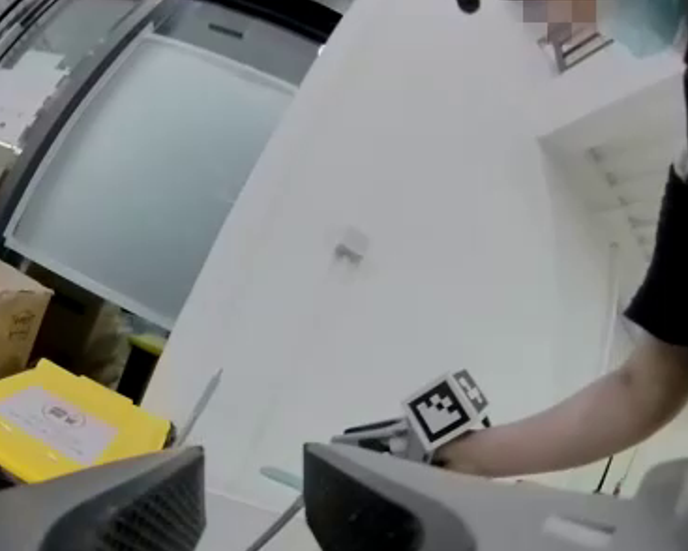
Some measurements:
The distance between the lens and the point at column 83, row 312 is 92.8 cm.
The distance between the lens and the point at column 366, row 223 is 92.6 cm.
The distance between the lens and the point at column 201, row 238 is 99.5 cm.
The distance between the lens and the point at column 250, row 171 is 111.0 cm.
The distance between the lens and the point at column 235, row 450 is 66.4 cm.
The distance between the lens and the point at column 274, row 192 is 80.5 cm.
